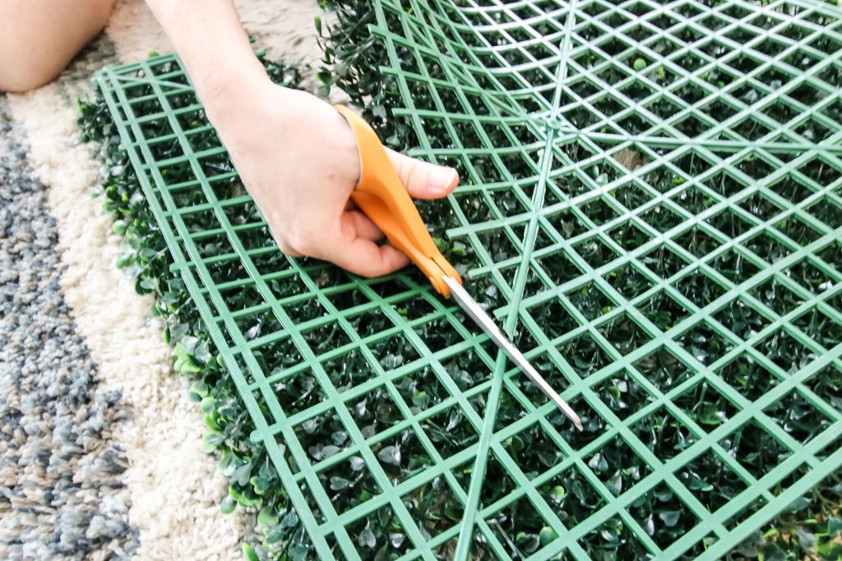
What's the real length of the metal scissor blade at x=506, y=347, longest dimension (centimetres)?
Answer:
9.6 centimetres
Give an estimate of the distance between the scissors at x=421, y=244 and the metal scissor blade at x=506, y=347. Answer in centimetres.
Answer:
6.7 centimetres
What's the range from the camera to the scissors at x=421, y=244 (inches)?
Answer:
19.2 inches
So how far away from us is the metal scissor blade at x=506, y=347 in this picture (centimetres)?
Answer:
46.8 centimetres
